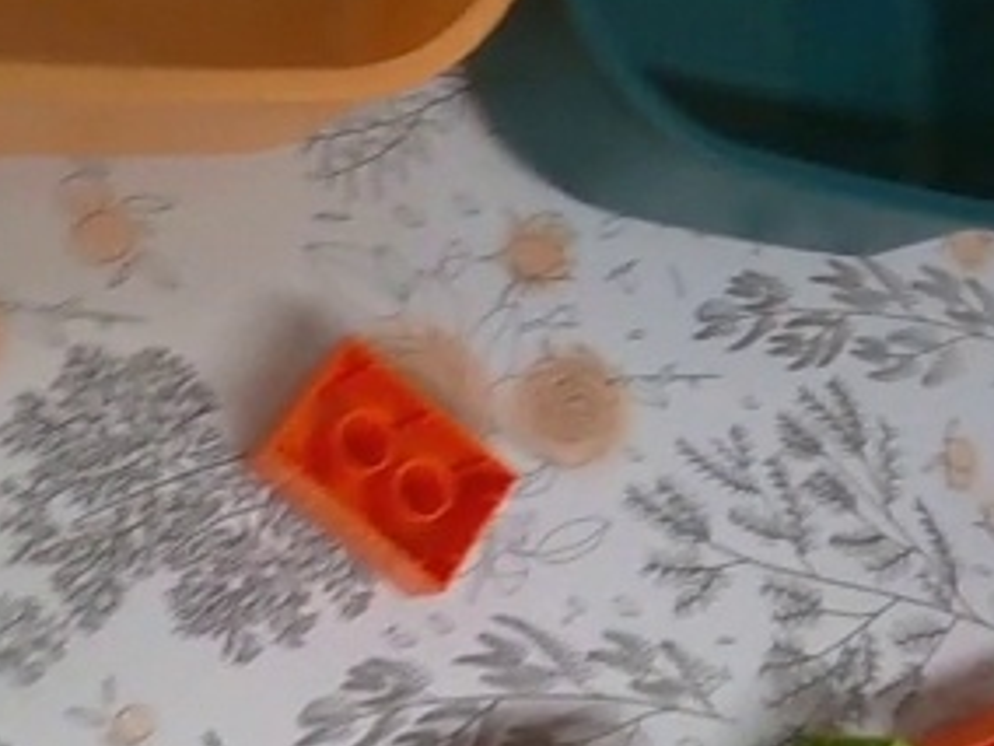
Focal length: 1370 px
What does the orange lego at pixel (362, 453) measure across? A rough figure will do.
5cm
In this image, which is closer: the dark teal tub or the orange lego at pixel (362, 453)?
the orange lego
